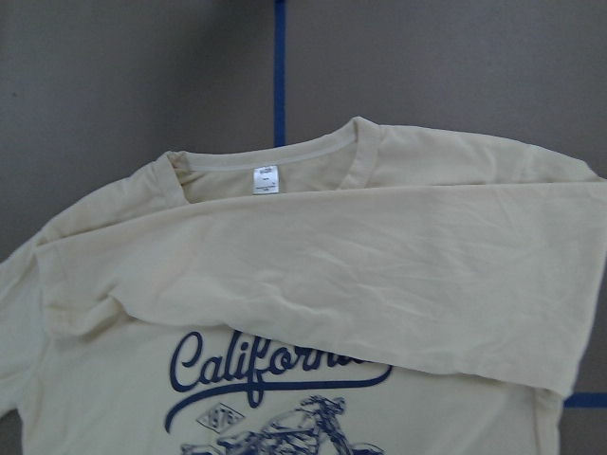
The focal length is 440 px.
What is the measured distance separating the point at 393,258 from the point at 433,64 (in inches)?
6.45

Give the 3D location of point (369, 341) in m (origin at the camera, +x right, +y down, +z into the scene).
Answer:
(0.048, 0.086, 0.325)

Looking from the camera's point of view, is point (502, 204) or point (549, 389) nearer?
point (549, 389)

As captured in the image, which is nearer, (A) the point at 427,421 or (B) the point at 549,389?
(B) the point at 549,389

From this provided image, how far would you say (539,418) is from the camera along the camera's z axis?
29.7 centimetres

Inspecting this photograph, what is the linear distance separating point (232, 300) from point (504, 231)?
0.703 feet

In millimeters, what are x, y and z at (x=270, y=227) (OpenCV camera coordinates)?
(-28, 2, 360)

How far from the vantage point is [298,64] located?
384 mm

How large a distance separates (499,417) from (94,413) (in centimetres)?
31.3

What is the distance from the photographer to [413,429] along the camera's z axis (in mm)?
311

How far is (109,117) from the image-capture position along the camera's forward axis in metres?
0.41

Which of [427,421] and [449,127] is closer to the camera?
[427,421]

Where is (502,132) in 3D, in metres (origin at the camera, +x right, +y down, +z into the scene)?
(0.153, -0.073, 0.341)

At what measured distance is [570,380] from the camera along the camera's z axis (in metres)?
0.28

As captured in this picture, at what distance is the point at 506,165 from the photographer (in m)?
0.33

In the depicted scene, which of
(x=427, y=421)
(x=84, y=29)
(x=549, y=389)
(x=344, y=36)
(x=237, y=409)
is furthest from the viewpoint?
(x=84, y=29)

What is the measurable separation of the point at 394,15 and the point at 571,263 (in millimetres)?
244

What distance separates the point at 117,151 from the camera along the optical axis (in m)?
0.41

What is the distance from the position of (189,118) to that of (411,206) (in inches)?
8.33

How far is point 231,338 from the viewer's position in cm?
34.9

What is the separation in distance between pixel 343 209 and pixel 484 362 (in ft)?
0.49

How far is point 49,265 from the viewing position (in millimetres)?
391

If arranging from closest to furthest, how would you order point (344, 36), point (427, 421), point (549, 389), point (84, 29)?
point (549, 389), point (427, 421), point (344, 36), point (84, 29)
